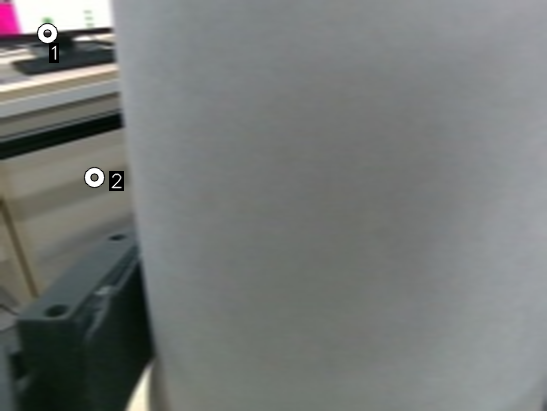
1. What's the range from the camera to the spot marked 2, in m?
1.59
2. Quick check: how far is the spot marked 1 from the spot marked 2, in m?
0.51
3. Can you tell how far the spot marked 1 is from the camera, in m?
1.59
